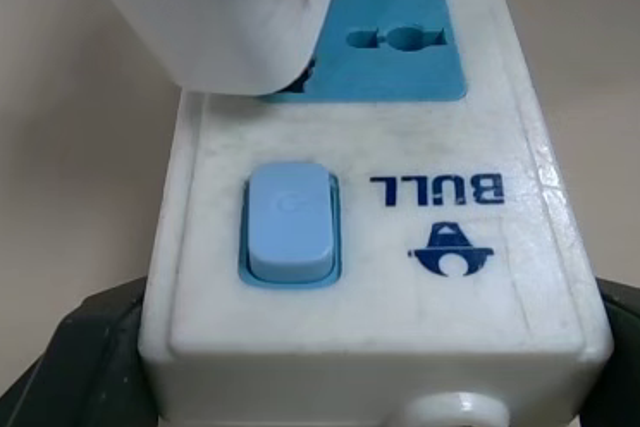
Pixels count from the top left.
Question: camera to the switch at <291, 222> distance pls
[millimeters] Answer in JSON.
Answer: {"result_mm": 86}

